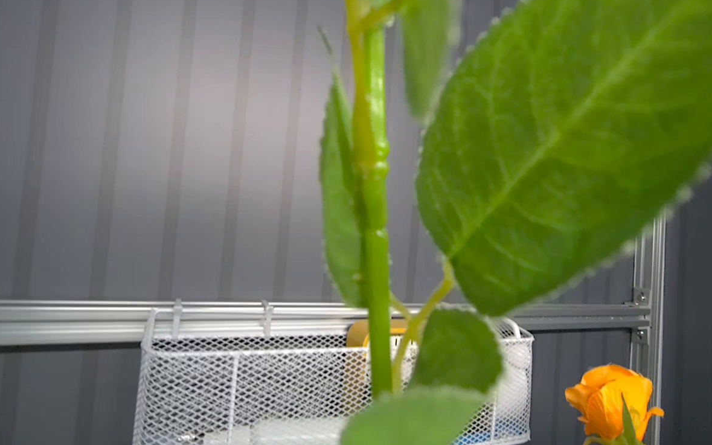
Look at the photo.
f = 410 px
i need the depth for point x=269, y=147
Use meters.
about 0.455 m
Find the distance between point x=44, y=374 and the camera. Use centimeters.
about 39.4 cm
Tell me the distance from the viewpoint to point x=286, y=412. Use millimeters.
about 387 mm
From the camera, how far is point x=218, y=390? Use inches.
about 14.2 in
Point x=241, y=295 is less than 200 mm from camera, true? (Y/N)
N
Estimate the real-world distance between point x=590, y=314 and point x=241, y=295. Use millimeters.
about 525 mm
